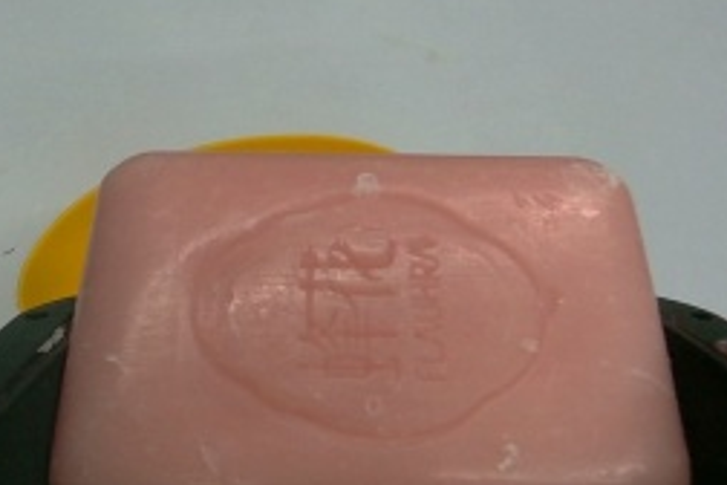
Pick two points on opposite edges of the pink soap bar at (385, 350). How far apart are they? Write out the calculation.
Actual size: about 6.9 cm
Edge pixels: (71, 348), (665, 353)
Apparent size = sqrt((665 - 71)^2 + (353 - 348)^2) = 594 px
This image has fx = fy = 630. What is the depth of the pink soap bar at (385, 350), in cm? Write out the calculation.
Depth = focal length * actual size / apparent size = 630 * 6.9 / 594 = 7.3 cm
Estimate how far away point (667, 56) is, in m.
0.332
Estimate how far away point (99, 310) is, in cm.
7.3
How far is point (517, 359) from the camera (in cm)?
7.0
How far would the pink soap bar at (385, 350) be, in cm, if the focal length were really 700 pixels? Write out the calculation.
Depth = focal length * actual size / apparent size = 700 * 6.9 / 594 = 8.1 cm
